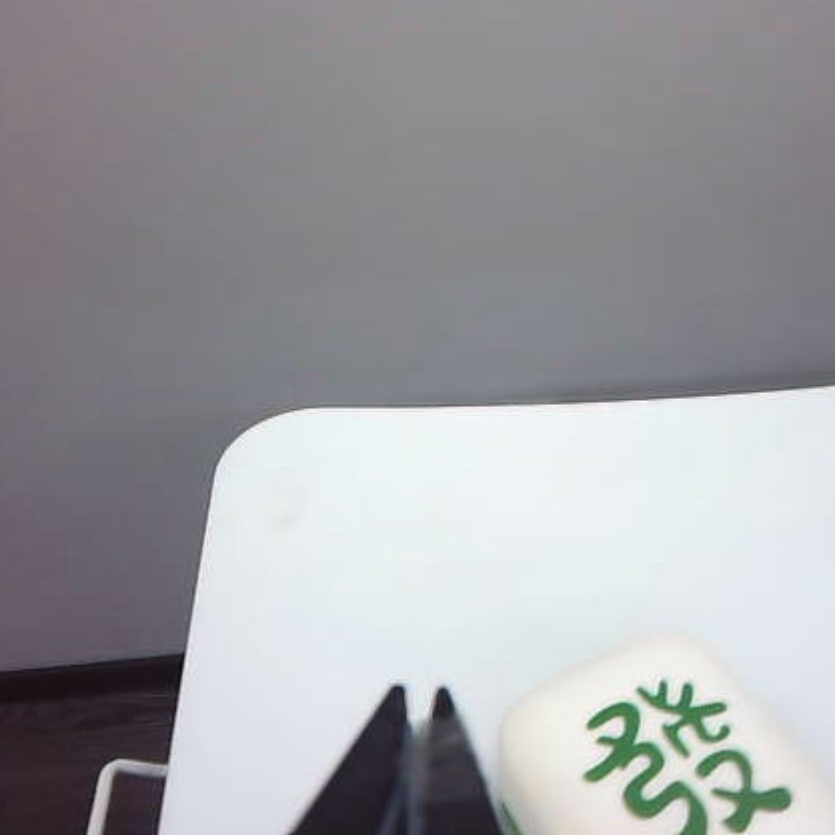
[INFO] lateral correction for the foam mahjong: Right.
[INFO] Tool tip up/down in camera frame to the foam mahjong: Down.
